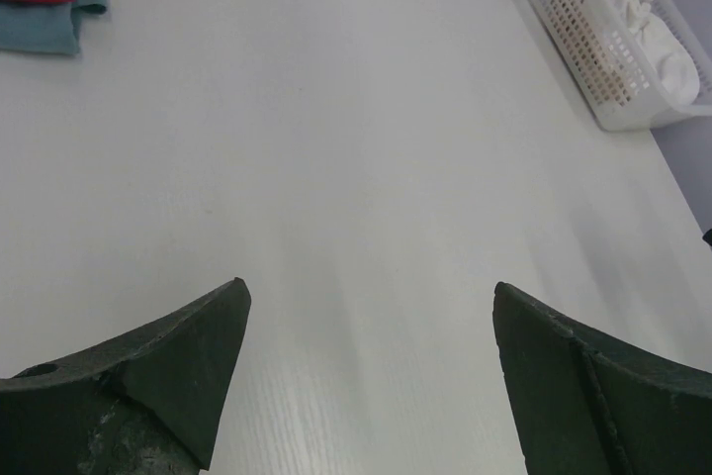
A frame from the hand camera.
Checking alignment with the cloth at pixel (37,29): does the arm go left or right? left
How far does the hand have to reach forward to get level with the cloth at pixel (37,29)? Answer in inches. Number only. 7.6
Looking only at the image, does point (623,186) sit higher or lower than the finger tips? higher
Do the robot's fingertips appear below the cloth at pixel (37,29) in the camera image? yes
